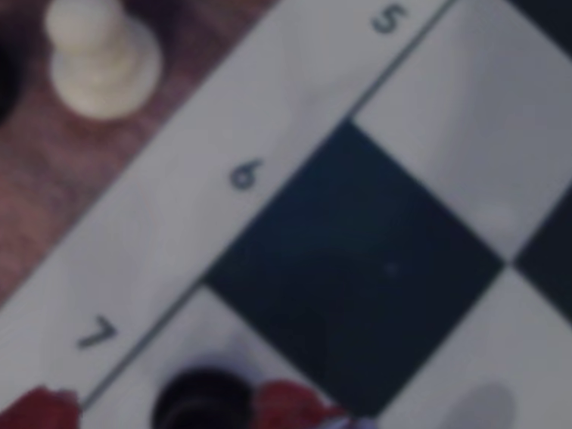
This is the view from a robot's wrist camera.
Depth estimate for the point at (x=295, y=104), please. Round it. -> 6 inches.
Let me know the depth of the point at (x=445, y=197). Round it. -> It's about 6 inches away.
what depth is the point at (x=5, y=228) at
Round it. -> 6 inches from the camera.
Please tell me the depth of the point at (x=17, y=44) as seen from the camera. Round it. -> Somewhere near 6 inches.
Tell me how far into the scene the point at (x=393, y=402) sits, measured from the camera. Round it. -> It's roughly 6 inches from the lens.
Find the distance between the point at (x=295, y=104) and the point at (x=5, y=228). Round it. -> About 2 inches, straight-line.
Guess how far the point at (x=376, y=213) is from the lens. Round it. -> 6 inches, roughly.
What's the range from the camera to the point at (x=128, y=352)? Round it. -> Roughly 6 inches.
